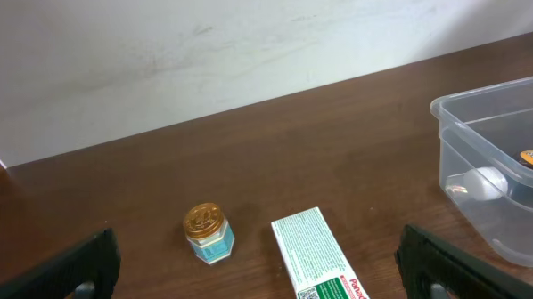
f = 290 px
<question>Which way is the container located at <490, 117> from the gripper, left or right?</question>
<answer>From the hand's current position, the container located at <490, 117> is to the right.</answer>
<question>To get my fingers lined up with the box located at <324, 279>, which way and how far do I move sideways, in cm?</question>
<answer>The side-to-side move that centers the gripper on the box located at <324, 279> is 5.0 centimeters right.</answer>
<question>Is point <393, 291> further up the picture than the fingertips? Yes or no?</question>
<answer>No.</answer>
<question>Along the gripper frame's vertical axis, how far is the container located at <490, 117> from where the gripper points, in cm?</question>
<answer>The up/down move of the end effector in its own frame that lines it up with the container located at <490, 117> is 3.1 centimeters down.</answer>
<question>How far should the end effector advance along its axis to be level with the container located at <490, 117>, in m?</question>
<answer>The axial distance from the jaws to the container located at <490, 117> is 0.190 meters.</answer>
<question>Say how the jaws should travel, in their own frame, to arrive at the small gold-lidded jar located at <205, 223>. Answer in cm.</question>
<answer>The hand-frame displacement from the fingertips to the small gold-lidded jar located at <205, 223> is 5.3 centimeters left, 12.4 centimeters down and 14.4 centimeters forward.</answer>
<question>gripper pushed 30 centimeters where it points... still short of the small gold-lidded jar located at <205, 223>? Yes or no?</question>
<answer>no</answer>
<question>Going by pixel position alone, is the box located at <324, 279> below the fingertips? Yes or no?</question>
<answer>Yes.</answer>
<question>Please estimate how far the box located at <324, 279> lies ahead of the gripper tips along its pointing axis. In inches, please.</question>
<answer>Only counting the approach direction, the box located at <324, 279> is forward of the fingertip plane by 3.2 inches.</answer>
